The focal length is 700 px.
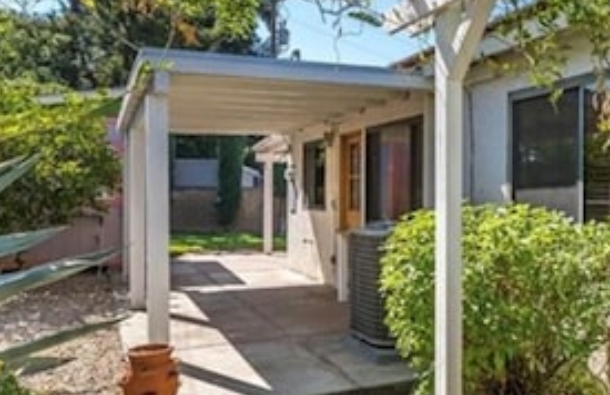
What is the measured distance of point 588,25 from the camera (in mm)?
3868

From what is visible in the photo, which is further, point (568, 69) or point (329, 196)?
point (329, 196)

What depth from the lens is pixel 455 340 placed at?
14.2 ft

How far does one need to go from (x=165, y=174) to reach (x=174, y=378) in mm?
2504

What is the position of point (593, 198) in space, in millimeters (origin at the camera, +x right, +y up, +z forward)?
(2411, -14, 5531)

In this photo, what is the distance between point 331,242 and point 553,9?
8383 millimetres

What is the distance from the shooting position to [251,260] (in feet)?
56.4

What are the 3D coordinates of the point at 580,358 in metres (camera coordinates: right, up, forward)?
(2.03, -1.20, 4.93)

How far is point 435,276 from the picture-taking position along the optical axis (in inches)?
189

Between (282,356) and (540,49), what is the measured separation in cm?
453

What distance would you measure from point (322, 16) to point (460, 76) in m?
0.97

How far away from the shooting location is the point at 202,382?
6.67 m

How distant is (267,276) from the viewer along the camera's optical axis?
13.9m

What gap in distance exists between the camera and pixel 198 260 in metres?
17.3

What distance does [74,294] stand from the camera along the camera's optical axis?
40.2 ft

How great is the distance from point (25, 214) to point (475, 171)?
8270 millimetres

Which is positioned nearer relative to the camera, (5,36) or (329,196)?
(5,36)

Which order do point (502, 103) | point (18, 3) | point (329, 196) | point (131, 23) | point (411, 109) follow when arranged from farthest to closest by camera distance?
point (131, 23)
point (329, 196)
point (411, 109)
point (502, 103)
point (18, 3)

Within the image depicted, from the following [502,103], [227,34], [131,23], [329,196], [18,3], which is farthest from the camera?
[131,23]

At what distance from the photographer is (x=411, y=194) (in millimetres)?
9022

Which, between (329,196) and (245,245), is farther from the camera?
(245,245)

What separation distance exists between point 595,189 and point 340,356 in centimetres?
318

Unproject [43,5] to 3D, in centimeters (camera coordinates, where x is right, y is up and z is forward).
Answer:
(-149, 113, 449)
